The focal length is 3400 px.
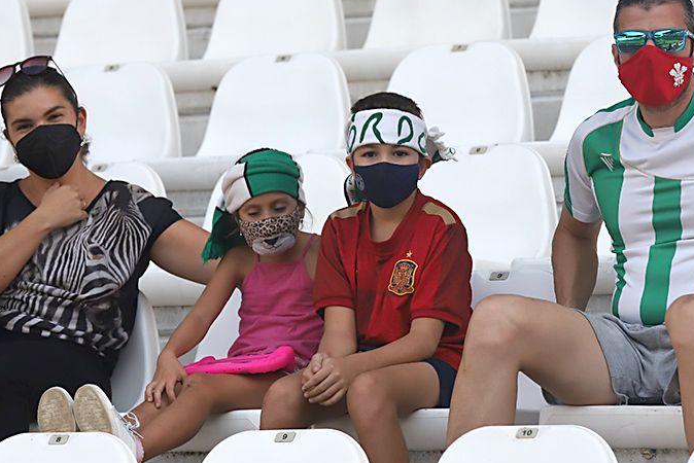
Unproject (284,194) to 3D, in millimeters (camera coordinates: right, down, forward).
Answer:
(-111, -65, 6091)

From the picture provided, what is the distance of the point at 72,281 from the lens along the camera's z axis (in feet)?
20.0

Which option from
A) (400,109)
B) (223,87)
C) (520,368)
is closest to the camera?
(520,368)

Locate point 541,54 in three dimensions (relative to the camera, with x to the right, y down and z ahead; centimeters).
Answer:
(47, -43, 828)

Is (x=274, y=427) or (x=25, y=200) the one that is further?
(x=25, y=200)

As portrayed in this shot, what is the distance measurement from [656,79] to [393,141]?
66cm

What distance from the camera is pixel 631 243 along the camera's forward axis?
18.1ft

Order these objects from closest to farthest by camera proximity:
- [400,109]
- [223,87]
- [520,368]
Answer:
[520,368]
[400,109]
[223,87]

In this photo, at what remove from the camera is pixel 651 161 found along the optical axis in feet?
17.9

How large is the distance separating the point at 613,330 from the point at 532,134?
2.50 meters

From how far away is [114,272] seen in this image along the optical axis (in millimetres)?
6094

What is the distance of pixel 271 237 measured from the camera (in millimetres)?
6084

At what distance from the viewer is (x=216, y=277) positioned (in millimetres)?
6214

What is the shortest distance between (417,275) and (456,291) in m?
0.08

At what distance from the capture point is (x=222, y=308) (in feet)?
20.4

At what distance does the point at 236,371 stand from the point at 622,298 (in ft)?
2.38

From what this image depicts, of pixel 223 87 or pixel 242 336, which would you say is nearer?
pixel 242 336

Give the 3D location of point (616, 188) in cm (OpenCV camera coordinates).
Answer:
(44, -7, 554)

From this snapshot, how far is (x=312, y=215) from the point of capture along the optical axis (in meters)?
6.84

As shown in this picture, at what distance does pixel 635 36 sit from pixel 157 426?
0.98 metres

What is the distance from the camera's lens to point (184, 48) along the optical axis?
364 inches

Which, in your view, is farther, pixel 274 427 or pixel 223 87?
pixel 223 87

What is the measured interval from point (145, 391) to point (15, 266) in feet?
1.47
